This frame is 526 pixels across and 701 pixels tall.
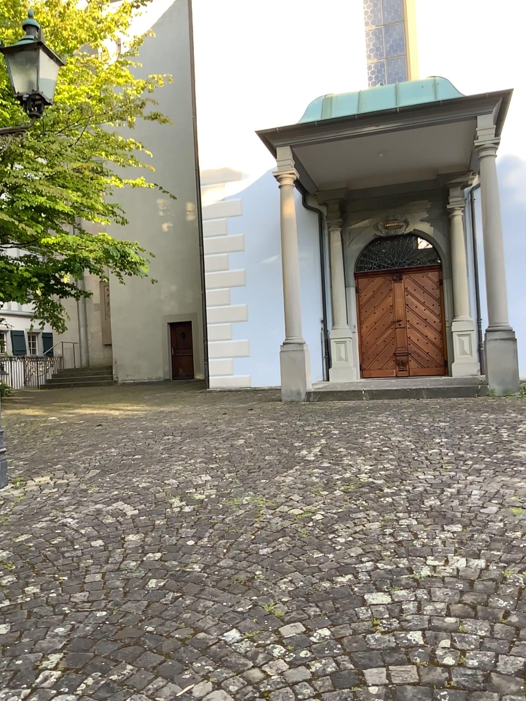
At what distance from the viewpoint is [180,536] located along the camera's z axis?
3.39m

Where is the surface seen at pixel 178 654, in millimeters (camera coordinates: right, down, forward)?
(-315, 1170, 2189)

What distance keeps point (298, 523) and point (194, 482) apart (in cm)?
131

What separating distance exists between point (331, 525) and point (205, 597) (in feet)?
3.28

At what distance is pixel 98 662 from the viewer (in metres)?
2.17

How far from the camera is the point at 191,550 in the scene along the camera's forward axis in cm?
318

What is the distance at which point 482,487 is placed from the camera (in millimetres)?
3762

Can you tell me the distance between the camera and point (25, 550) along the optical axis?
332cm

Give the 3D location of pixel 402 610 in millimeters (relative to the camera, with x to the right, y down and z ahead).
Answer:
(567, 1079, 2350)

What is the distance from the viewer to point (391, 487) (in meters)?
3.96

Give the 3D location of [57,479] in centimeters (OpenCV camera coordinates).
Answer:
(-175, 117, 499)

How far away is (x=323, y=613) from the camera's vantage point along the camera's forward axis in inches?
93.9

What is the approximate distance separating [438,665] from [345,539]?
1.16 meters

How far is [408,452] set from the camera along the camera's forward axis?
4.79 m

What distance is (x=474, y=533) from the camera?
3055 mm
